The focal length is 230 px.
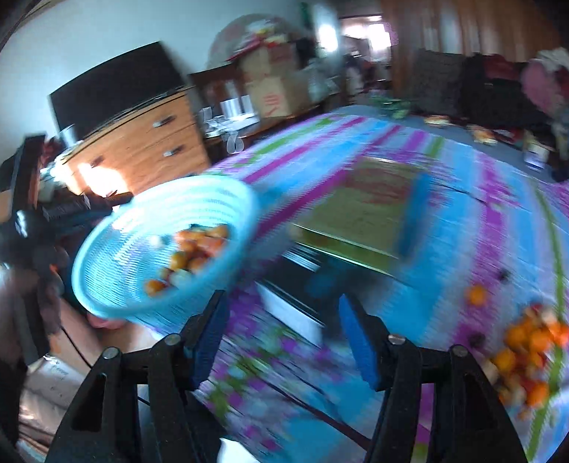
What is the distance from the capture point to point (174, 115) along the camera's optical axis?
0.99 meters

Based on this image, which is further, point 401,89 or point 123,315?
point 401,89

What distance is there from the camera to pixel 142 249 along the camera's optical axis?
0.42 meters

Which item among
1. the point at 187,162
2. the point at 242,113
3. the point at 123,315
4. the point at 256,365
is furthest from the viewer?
the point at 242,113

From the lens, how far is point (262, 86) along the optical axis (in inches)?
55.06

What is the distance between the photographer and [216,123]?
4.099ft

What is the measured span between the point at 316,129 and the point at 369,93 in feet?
13.12

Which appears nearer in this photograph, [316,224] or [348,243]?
[348,243]

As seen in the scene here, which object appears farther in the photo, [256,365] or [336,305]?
[256,365]

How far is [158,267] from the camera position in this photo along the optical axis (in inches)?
15.58

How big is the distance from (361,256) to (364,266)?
1.2 cm

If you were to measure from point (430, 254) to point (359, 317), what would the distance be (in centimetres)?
32.0

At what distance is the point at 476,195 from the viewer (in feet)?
1.40

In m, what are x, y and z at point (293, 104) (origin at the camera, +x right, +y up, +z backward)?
(0.063, 0.943, -1.499)

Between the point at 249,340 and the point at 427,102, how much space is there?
6.414ft

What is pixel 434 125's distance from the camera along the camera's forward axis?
793 mm

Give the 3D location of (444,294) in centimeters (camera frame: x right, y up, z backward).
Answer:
(24.3, -9.4, -27.2)

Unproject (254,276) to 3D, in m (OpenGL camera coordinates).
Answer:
(-0.048, -0.071, -0.357)

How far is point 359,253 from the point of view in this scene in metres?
0.24

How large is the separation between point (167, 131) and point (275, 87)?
816 mm

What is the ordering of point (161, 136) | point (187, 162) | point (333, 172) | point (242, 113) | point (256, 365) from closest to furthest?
point (256, 365), point (333, 172), point (161, 136), point (187, 162), point (242, 113)

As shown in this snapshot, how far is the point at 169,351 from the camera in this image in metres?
0.07

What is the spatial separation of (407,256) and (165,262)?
448mm
